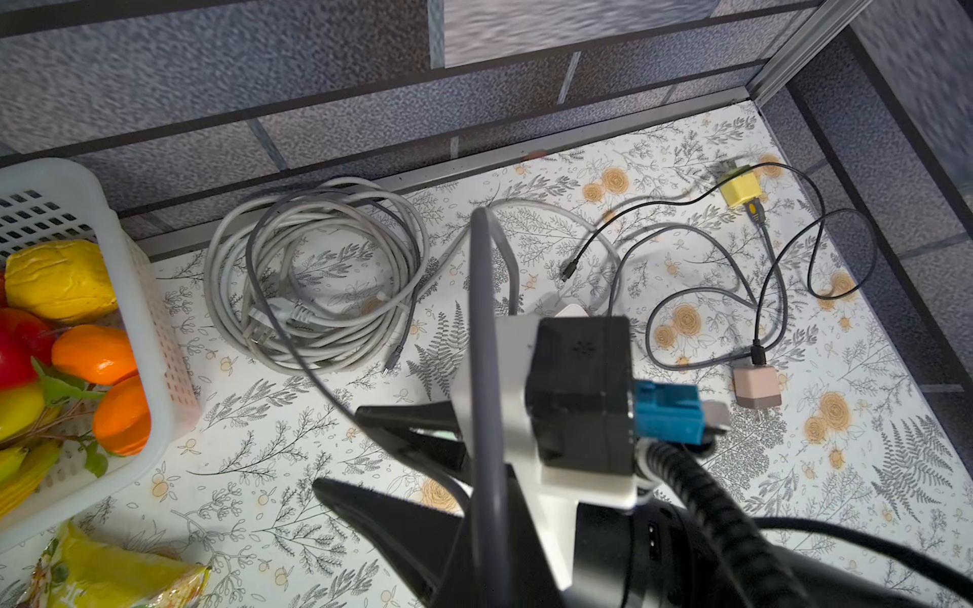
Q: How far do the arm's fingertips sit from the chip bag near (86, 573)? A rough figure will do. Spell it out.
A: Four hundred two millimetres
